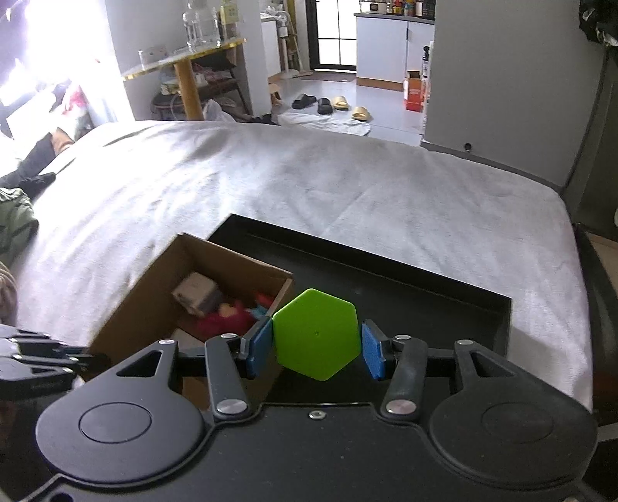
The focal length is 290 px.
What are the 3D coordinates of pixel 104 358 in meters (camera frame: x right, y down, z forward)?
(-0.210, 0.101, 0.213)

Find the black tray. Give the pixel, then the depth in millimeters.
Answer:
(444,294), 329 millimeters

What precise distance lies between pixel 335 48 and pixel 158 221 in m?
3.217

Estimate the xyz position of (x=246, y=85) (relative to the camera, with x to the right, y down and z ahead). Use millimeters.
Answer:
(-452, -1101, 1573)

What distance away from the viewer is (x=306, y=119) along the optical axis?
1.794 metres

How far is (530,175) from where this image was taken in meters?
1.237

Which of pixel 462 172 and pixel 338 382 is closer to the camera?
pixel 338 382

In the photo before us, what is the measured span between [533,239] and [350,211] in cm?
33.0

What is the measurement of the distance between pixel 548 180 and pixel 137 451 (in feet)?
6.001

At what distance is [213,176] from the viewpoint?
1.909 ft

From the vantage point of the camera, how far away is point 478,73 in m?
1.024

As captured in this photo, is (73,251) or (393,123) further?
(393,123)

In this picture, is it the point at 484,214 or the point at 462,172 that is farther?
the point at 462,172

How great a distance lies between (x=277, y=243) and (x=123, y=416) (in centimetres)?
36.9

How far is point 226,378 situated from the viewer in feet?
0.228

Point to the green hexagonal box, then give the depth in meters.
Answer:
(315, 334), 0.133 meters

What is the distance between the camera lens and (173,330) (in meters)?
0.311

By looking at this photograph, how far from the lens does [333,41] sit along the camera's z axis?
259.1cm

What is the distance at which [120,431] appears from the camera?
4.1 cm
